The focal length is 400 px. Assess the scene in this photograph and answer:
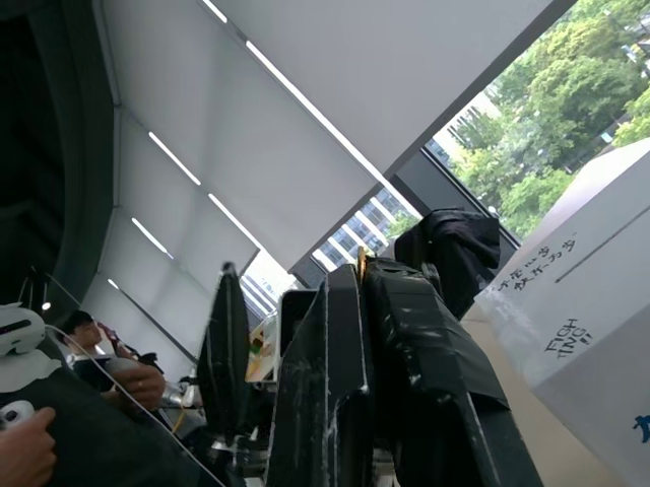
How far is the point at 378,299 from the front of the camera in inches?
2.84

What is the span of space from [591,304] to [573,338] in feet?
0.07

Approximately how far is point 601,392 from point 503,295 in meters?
0.10

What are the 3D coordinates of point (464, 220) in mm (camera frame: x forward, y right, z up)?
(999, 362, 55)

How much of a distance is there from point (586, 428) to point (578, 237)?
0.372 feet

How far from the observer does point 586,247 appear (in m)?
0.23

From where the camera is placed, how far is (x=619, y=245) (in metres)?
0.20

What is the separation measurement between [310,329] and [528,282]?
0.770ft

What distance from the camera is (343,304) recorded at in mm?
70

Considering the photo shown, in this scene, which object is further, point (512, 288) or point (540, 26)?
point (540, 26)

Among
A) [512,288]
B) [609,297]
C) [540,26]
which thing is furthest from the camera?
[540,26]

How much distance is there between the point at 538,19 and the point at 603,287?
3.151 ft

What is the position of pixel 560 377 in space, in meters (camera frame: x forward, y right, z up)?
(0.179, 0.109, -0.062)

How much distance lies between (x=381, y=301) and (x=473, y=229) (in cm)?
99.9

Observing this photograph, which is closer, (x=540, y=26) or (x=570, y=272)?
(x=570, y=272)

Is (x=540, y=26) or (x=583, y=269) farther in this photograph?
(x=540, y=26)

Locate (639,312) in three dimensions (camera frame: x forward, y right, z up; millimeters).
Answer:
(168, 136, -30)

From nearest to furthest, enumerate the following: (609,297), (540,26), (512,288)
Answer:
(609,297), (512,288), (540,26)

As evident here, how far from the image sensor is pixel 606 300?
18.3 cm

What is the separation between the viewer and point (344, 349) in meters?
0.06

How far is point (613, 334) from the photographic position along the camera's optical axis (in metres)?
0.17

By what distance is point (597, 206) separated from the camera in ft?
0.82

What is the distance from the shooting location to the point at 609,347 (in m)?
0.17
